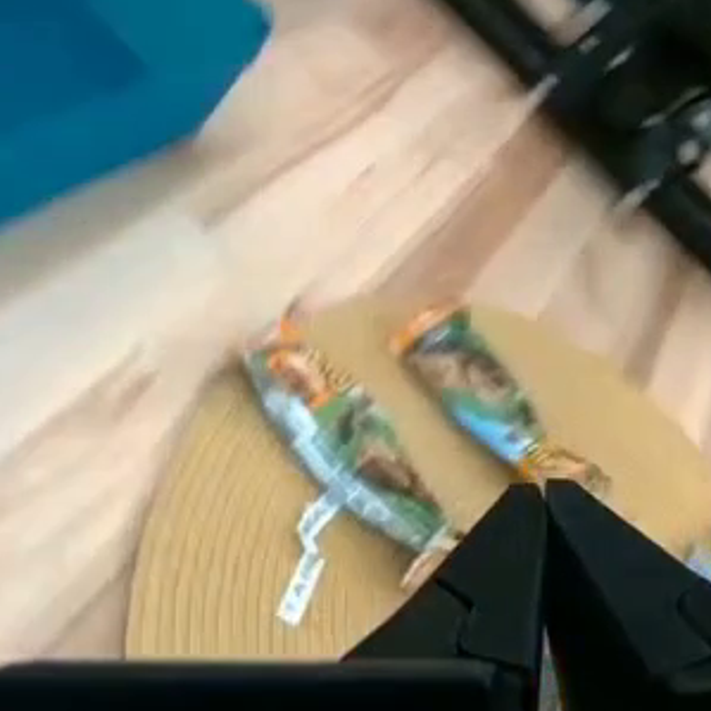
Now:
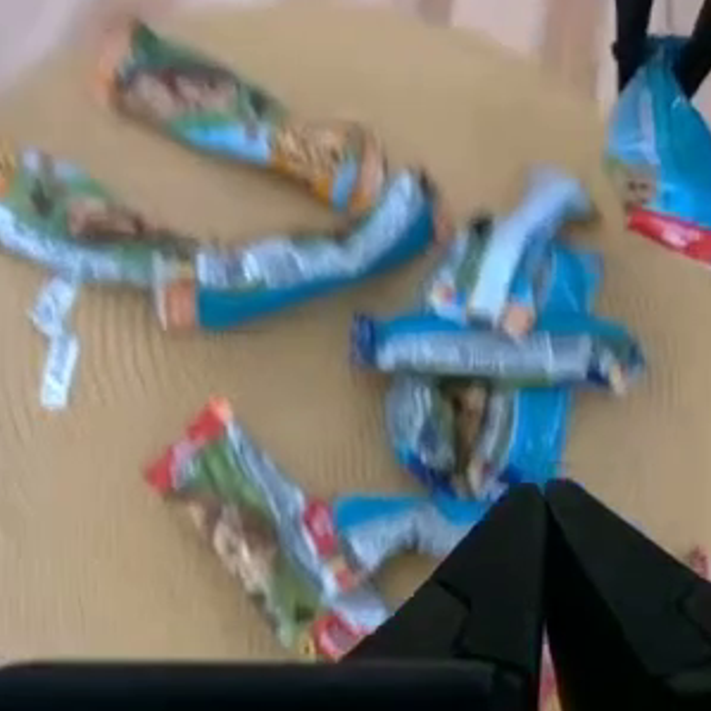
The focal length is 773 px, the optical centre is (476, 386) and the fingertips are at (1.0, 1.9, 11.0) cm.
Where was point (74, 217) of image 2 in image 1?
[364, 452]
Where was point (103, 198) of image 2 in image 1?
[395, 447]
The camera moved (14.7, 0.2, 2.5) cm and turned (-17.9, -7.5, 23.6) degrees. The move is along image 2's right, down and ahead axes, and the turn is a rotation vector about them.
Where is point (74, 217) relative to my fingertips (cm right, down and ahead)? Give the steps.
Same point in image 1: (364, 452)
Lens distortion: small
With the camera's turn undone = (364, 452) rotated by (17.9, 7.5, -23.6) degrees = (449, 234)
Parallax in x = 449 - 74 = 375 px
Pixels from centre = 449 - 476 = -27 px
Depth = (focal length × move right - pixels from centre × move ahead) / parallax = (773 × 14.7 - (-27) × 2.5) / 375 = (11363.1 - (-67.5)) / 375 = 11430.6 / 375 = 30.5 cm
Right of the camera ≈ -16.0 cm
Down from the camera ≈ -6.8 cm
Offset = (right, down, depth) - fingertips = (-16.0, -6.8, 30.5) - (1.0, 1.9, 11.0) = (-17.0, -8.7, 19.5) cm
Between the fingers? no
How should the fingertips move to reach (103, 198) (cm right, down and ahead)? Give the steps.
Same point in image 1: (395, 447)
Lens distortion: small
With the camera's turn undone = (395, 447) rotated by (17.9, 7.5, -23.6) degrees = (475, 216)
Parallax in x = 475 - 103 = 372 px
Pixels from centre = 475 - 476 = -1 px
Depth = (focal length × move right - pixels from centre × move ahead) / parallax = (773 × 14.7 - (-1) × 2.5) / 372 = (11363.1 - (-2.5)) / 372 = 11365.6 / 372 = 30.6 cm
Right of the camera = (x - centre x) × depth / focal length = (103 - 476) × 30.6 / 773 = -14.8 cm
Down from the camera = (y - centre y) × depth / focal length = (198 - 386) × 30.6 / 773 = -7.4 cm
Offset = (right, down, depth) - fingertips = (-14.8, -7.4, 30.6) - (1.0, 1.9, 11.0) = (-15.8, -9.3, 19.6) cm
Between the fingers? no
